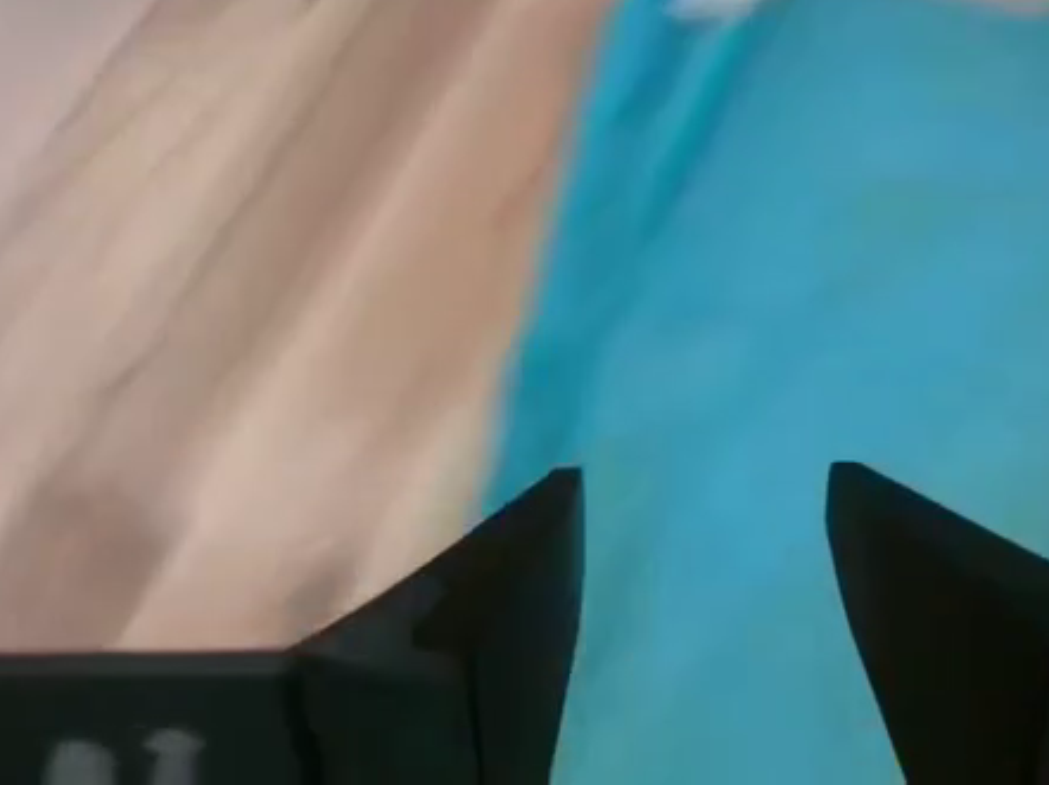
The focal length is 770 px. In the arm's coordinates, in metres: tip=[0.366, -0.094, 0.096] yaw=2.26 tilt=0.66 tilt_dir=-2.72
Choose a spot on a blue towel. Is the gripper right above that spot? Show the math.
Blue towel: pixel (848, 276)
Where the gripper would land: (594, 540)
Offset right in the image: about 0.078 m
Offset up in the image: about 0.081 m
Image right, in the arm's axes = (cos(yaw), sin(yaw)) = (cos(2.26), sin(2.26)) = (-0.636, 0.772)
Image up, in the arm's axes = (-sin(yaw), cos(yaw)) = (-0.772, -0.636)
Move = offset right * image right + offset up * image up = 0.078 * (-0.636, 0.772) + 0.081 * (-0.772, -0.636) = (-0.112, 0.009) m
Target = tip + move = (0.366, -0.094) + (-0.112, 0.009) = (0.254, -0.085) m
Distance to move = sqrt((-0.112)^2 + 0.009^2) = 0.112 m
Lined up (within 0.02 m)? 0.112 >= 0.02, so no
